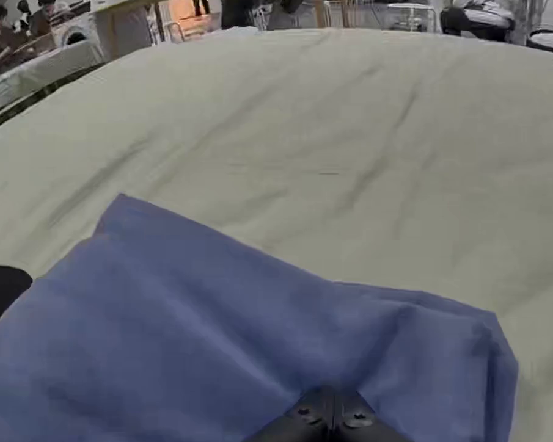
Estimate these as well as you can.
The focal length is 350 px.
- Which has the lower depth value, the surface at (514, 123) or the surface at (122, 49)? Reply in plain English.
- Weighing the surface at (514, 123) against the surface at (122, 49) for camera distance, the nearer is the surface at (514, 123).
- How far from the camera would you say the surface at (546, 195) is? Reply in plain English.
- The camera is separated from the surface at (546, 195) by 0.215 m.
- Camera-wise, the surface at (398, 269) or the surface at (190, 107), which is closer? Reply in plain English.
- Depth-wise, of the surface at (398, 269) and the surface at (190, 107), the nearer is the surface at (398, 269).
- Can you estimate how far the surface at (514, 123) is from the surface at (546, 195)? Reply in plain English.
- The vector from the surface at (546, 195) to the surface at (514, 123) has a length of 0.147 m.
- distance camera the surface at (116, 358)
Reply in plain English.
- The distance between the lens and the surface at (116, 358) is 0.149 m.
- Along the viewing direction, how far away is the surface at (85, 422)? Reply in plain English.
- The surface at (85, 422) is at a depth of 0.132 m.
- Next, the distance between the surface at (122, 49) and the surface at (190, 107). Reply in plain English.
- From the surface at (122, 49) to the surface at (190, 107) it is 2.446 m.
